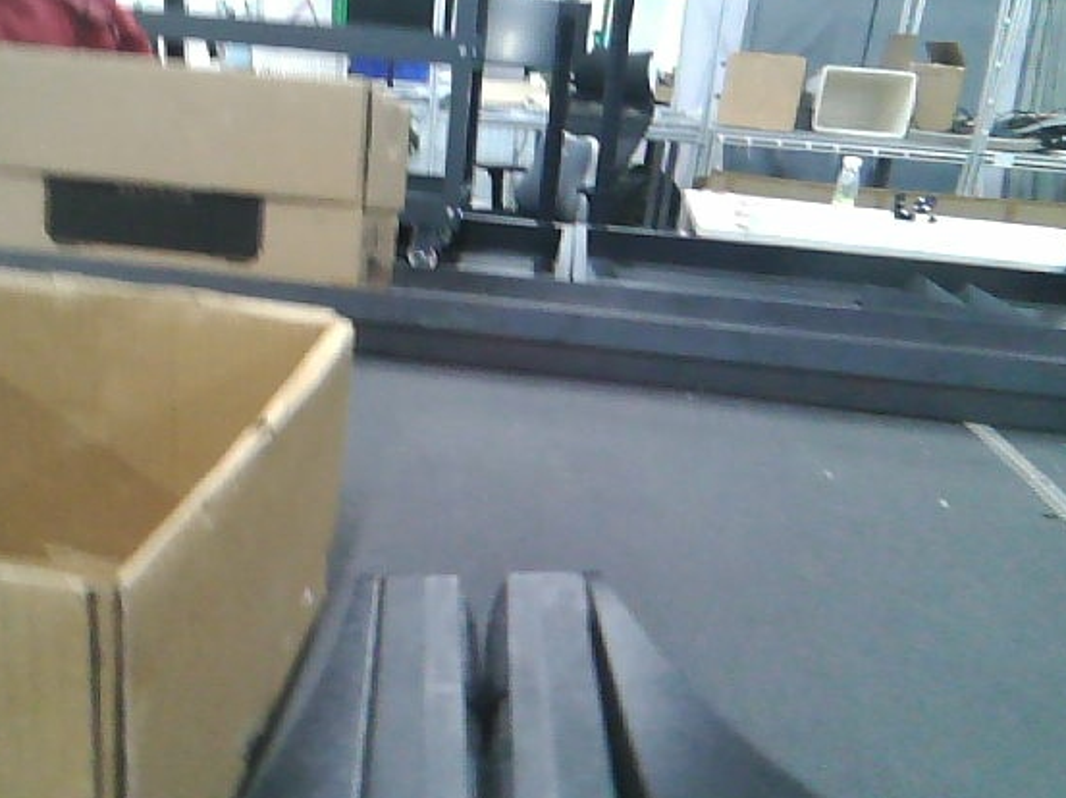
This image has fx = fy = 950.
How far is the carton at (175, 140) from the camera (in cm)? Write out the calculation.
True size ≈ 21.2 cm
Edges: (163, 260), (183, 70)
Apparent size = √((183 − 163)² + (260 − 70)²) = 191 px
Depth = focal length × true size ÷ apparent size = 950 × 21.2 ÷ 191 = 105.4 cm
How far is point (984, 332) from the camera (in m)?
1.238
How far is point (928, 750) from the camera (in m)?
0.537
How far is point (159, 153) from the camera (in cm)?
106.3
